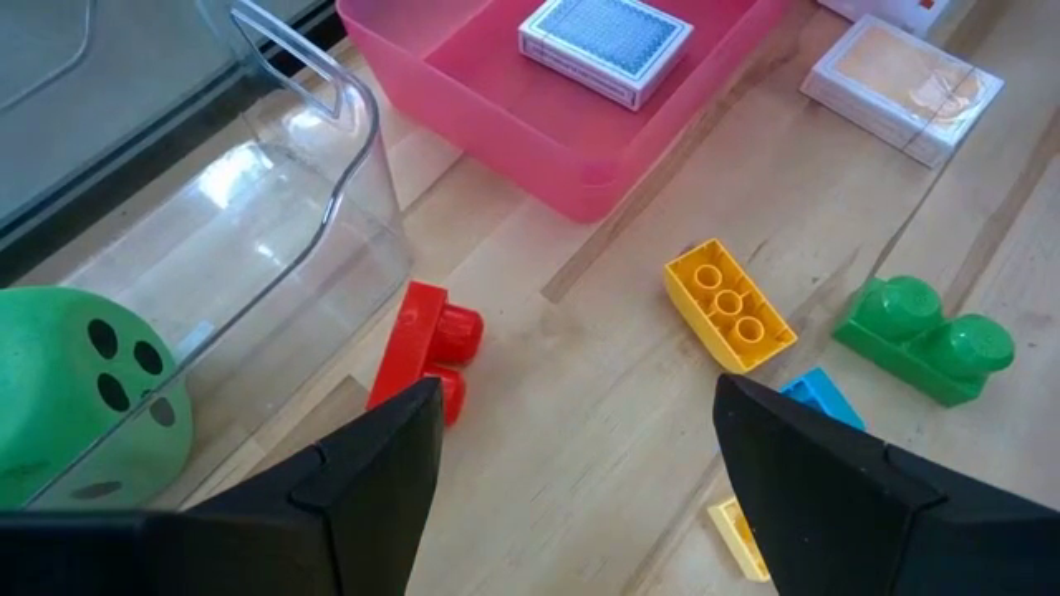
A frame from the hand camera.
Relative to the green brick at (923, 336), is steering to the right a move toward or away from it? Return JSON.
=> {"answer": "toward"}
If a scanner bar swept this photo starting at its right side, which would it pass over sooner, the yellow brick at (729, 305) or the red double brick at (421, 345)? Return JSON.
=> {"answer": "the yellow brick"}
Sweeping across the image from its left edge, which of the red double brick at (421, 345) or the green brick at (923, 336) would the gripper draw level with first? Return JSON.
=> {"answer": "the red double brick"}
